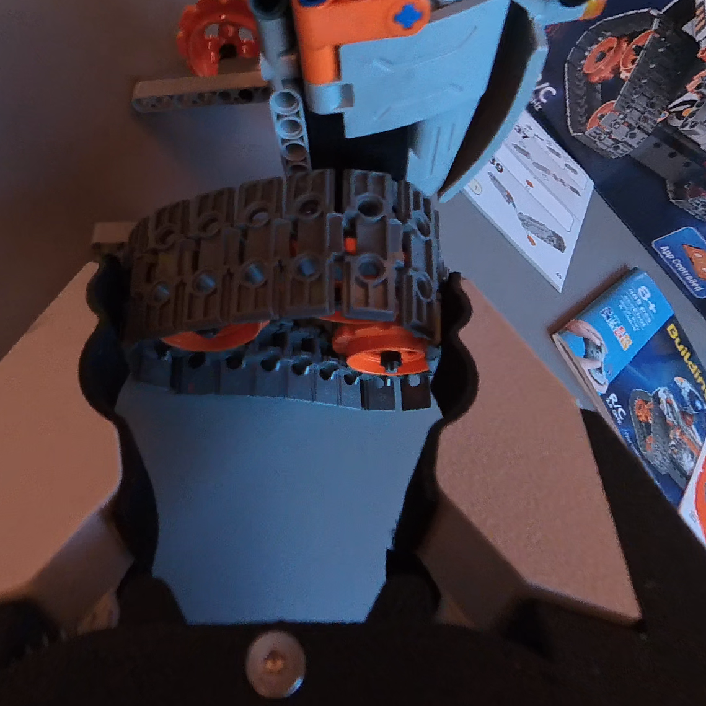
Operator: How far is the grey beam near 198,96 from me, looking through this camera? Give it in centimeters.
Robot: 16.7 centimeters
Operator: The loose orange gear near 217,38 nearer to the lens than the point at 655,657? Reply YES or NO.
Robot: NO
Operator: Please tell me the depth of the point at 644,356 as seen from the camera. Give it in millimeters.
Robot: 314 millimeters
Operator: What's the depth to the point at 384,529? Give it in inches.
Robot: 7.1 inches
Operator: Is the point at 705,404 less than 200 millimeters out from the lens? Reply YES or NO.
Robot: NO
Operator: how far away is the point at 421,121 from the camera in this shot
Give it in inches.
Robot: 4.4 inches
